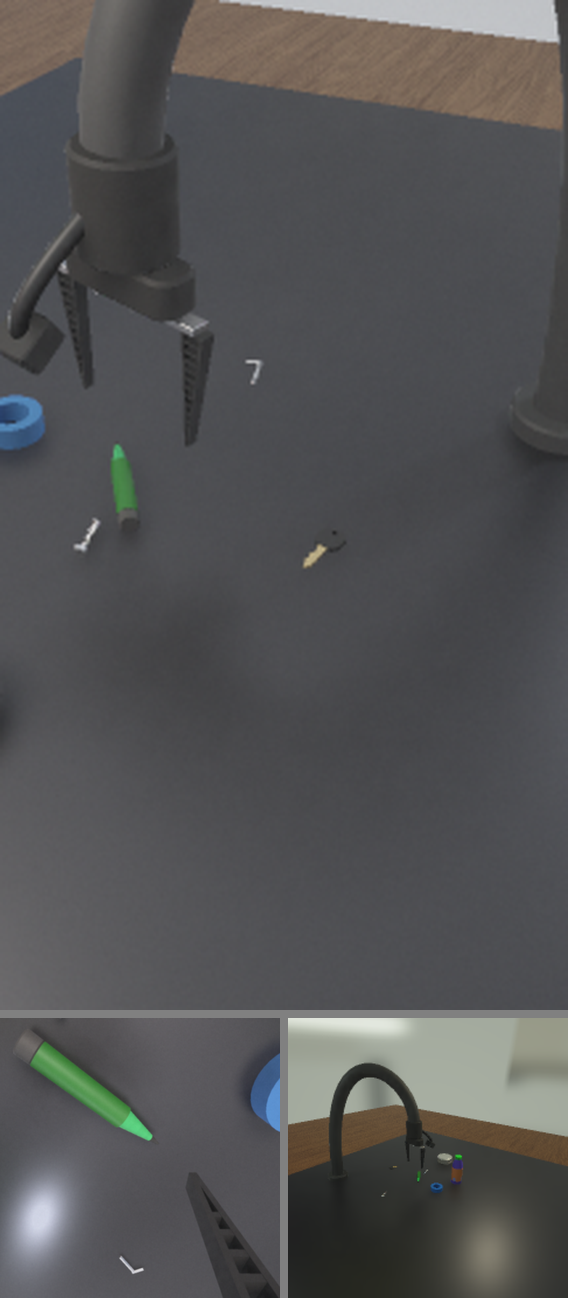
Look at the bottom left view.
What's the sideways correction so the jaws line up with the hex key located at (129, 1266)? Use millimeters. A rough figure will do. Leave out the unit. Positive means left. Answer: -37
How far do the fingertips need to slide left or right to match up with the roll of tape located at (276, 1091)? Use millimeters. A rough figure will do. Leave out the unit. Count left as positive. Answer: -117
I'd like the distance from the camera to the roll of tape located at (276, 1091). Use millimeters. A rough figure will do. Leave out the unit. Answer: 141
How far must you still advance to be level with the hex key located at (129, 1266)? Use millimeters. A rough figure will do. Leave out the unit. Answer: 71
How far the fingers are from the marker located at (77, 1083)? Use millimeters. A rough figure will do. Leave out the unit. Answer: 62
